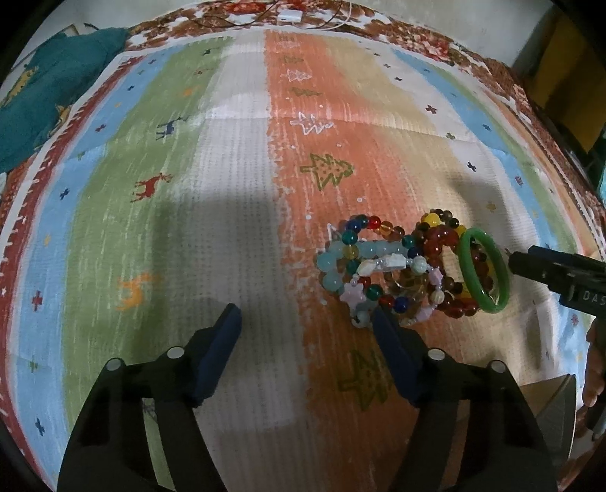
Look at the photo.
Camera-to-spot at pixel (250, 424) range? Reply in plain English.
I'd estimate 9.5 cm.
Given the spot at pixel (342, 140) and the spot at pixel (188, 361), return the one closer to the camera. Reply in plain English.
the spot at pixel (188, 361)
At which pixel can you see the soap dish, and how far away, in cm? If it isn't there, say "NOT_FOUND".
NOT_FOUND
